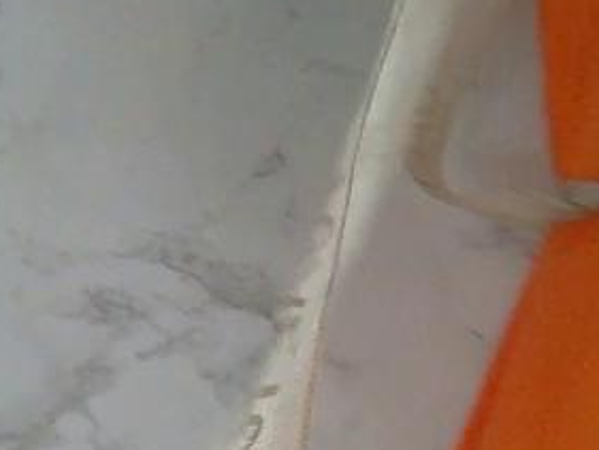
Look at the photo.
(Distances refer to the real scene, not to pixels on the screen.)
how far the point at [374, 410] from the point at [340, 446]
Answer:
around 0.6 in
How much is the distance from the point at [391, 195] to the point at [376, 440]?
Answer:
around 3.2 in
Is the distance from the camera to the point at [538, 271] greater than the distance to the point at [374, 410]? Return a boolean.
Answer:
false
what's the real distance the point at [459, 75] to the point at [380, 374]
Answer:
around 3.9 in
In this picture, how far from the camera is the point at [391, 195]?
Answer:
around 11.3 in
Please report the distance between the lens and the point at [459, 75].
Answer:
around 11.3 in
